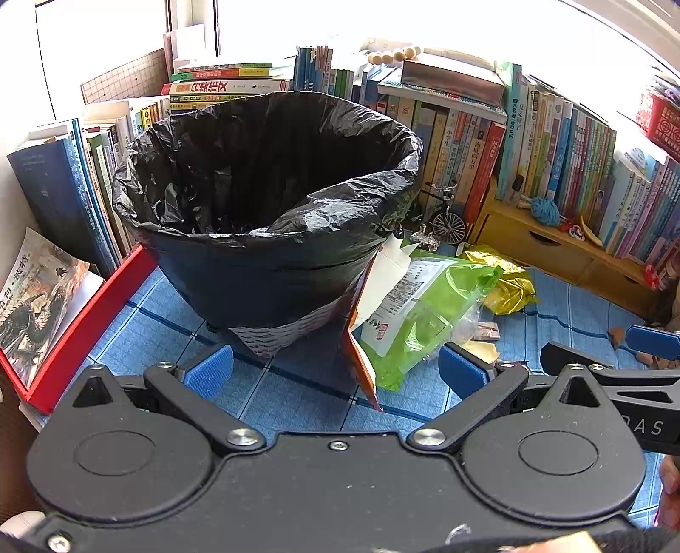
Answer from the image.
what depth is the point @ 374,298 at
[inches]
approximately 13 in
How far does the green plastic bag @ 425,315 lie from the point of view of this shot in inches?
approximately 12 in
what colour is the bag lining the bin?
it's black.
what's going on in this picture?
a gripper with two jaws is facing a table with a blue cloth, where a bin lined with a plastic bag sits among some wrappers, with rows of books behind it.
